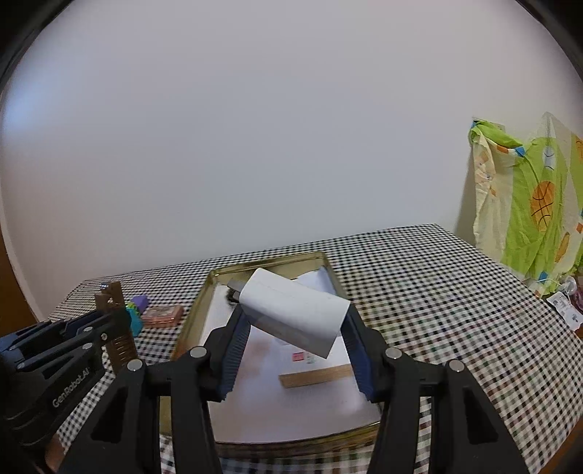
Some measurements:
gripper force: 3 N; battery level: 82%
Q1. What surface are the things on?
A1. They are on a surface with a black and white woven or checked pattern, in front of a plain pale wall.

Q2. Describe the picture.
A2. A black gripper holds a white object over an open box with a pale interior, which sits on a checked black and white surface with a few small items to the left and a green patterned cloth at the right.

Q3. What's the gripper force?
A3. The gripper force is 3 N.

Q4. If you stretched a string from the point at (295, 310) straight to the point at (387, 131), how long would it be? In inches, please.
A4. 18.5 in

